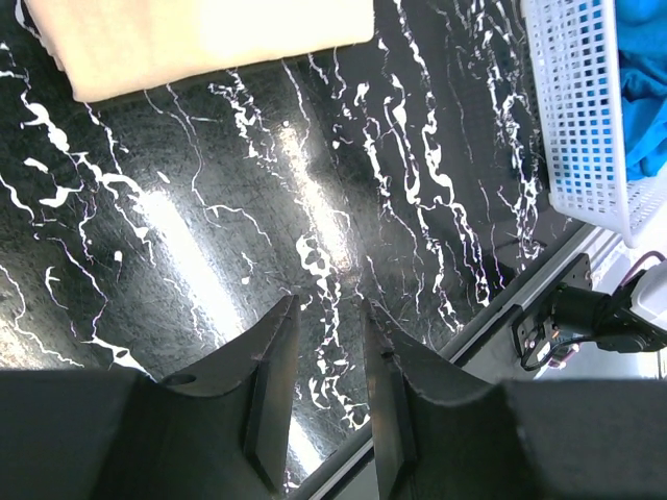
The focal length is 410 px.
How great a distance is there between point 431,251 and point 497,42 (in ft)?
0.809

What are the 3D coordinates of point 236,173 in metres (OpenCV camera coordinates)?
(-0.073, -0.059, 0.298)

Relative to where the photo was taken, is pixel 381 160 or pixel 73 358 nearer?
pixel 73 358

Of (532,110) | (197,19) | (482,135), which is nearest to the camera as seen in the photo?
(197,19)

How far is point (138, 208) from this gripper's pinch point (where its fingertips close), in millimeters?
178

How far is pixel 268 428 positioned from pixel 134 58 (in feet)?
0.789

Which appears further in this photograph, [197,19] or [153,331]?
[153,331]

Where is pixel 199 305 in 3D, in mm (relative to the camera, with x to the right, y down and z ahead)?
(-99, 38, 295)

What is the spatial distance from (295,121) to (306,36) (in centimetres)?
6.2

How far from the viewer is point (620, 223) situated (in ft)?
1.491

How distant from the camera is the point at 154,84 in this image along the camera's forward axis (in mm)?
248

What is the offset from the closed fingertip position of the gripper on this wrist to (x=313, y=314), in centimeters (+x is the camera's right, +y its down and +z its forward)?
(-1.7, 3.3, 20.3)

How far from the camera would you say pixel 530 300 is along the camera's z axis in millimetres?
546

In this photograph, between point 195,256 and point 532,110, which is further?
point 532,110

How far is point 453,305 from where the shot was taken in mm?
460

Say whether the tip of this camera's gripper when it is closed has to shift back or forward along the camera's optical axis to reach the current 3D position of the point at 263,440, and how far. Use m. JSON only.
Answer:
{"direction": "back", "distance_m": 0.077}

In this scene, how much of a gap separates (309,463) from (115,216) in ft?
0.887

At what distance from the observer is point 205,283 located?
0.296 meters

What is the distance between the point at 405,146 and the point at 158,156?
0.736 ft

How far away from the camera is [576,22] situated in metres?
0.411

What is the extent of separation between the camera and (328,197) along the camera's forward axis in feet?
1.138

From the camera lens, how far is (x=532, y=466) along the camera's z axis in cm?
3.0

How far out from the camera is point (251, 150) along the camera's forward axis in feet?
0.994

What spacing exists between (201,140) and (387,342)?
235mm

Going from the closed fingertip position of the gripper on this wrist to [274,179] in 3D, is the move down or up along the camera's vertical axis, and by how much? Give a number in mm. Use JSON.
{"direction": "up", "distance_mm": 77}

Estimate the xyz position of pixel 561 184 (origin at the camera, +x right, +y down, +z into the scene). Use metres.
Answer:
(0.290, -0.088, 0.516)

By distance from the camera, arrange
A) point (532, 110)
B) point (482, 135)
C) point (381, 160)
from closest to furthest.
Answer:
point (381, 160)
point (482, 135)
point (532, 110)
